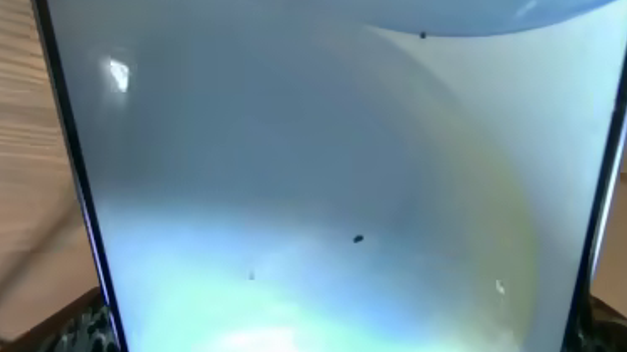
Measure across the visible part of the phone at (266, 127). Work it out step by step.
Actual span: about 7.4 cm
Opposite edges: (65, 127), (625, 129)
Span in pixels = sqrt((625 - 65)^2 + (129 - 127)^2) = 560 px
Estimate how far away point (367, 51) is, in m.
0.067
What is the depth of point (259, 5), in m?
0.065
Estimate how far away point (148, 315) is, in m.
0.085
